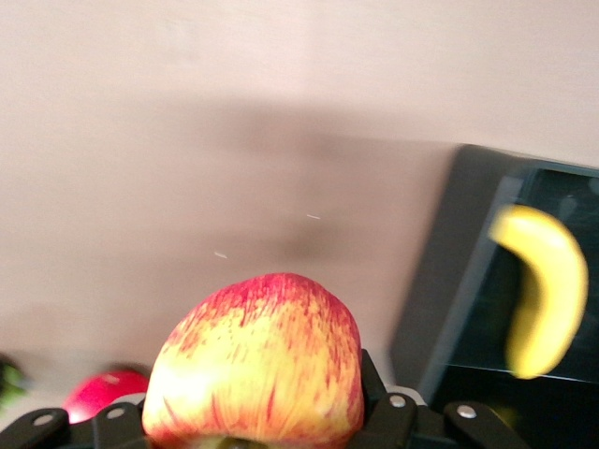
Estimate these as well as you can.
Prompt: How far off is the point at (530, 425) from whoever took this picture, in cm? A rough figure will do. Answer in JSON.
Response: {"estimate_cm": 33}

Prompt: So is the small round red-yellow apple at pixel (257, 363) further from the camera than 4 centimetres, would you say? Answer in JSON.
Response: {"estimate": true}

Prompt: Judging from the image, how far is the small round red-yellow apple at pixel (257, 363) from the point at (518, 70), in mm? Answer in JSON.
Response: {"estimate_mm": 285}

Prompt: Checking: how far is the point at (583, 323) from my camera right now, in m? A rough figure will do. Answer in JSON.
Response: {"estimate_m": 0.36}

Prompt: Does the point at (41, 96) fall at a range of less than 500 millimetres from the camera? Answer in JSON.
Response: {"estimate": true}

